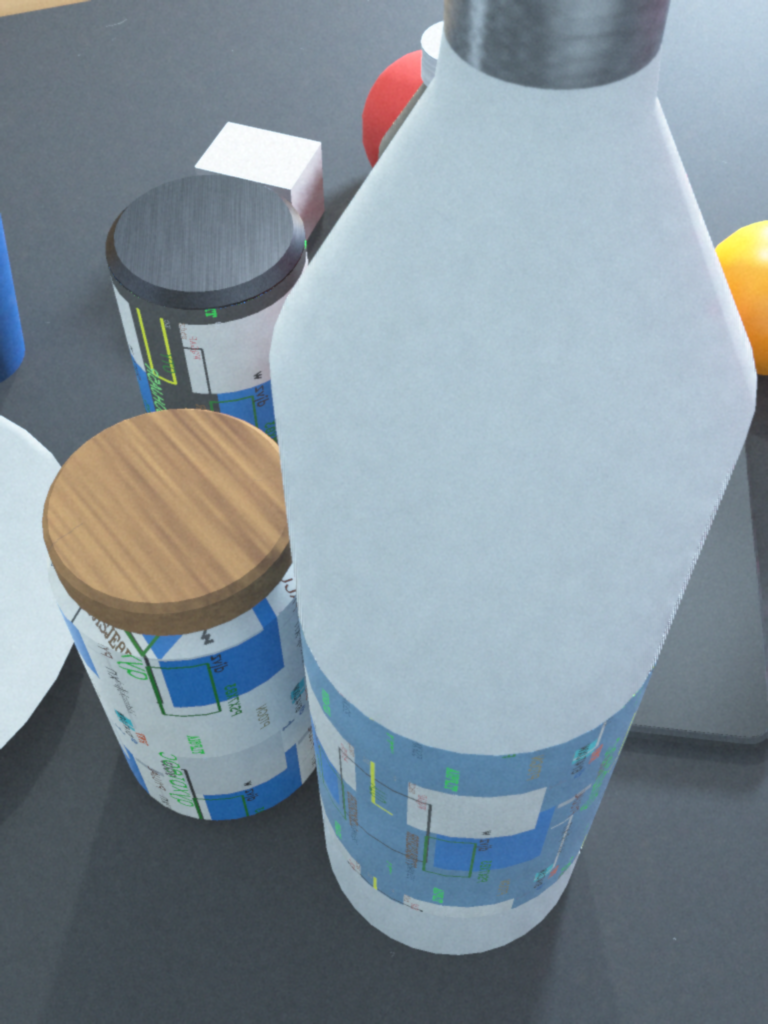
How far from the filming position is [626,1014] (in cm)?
35.3

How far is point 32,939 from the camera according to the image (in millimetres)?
367

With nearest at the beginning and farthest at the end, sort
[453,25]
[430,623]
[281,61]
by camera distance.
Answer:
[453,25], [430,623], [281,61]

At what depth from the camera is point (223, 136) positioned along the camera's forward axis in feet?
1.832

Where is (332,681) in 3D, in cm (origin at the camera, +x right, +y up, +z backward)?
(-1.1, -3.8, -24.9)

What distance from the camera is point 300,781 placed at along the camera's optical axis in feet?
1.278

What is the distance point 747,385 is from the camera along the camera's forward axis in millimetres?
191

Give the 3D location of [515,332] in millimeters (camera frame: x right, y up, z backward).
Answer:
(19, 26, -162)

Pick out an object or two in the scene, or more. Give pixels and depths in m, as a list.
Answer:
- can [206, 292]: 0.392 m
- bottle [501, 461]: 0.171 m

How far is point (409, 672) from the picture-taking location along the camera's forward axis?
0.715 ft

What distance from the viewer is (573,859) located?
1.109ft

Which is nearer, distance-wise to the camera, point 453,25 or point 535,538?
point 453,25

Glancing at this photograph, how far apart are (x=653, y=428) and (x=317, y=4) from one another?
2.058ft

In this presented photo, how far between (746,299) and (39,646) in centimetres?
32.1

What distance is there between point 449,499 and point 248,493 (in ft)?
0.441

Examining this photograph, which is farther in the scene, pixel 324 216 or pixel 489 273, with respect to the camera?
pixel 324 216

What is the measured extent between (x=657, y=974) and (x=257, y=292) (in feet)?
0.873

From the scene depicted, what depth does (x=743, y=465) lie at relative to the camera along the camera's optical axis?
475 mm
